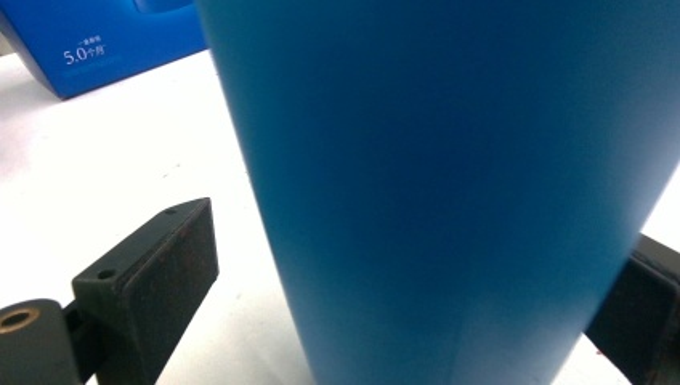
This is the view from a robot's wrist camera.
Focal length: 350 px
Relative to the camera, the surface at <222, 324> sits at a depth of 13.1 centimeters.
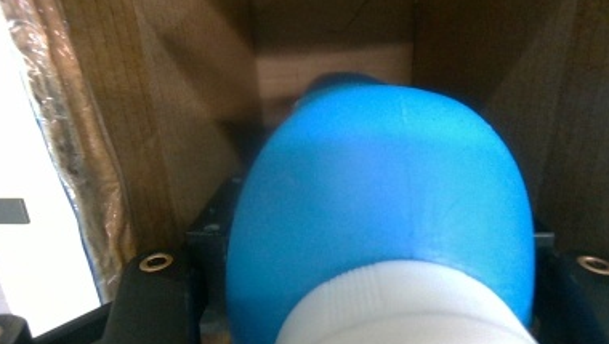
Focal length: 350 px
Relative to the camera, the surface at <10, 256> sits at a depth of 27.6 centimeters.
